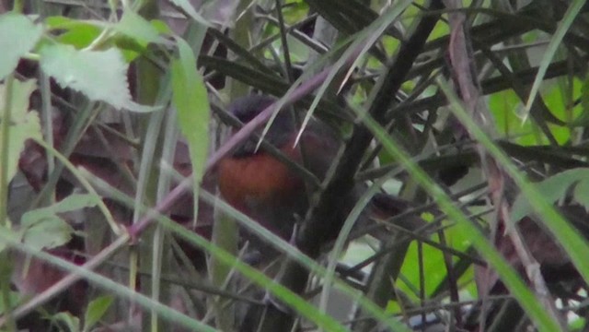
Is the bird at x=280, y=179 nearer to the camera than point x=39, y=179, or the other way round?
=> point x=39, y=179
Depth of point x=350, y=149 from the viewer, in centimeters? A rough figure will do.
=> 56
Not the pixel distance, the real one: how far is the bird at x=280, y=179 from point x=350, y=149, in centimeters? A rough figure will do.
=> 24
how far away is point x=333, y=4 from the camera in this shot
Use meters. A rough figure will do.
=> 0.56
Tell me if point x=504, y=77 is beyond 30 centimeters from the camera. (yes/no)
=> yes
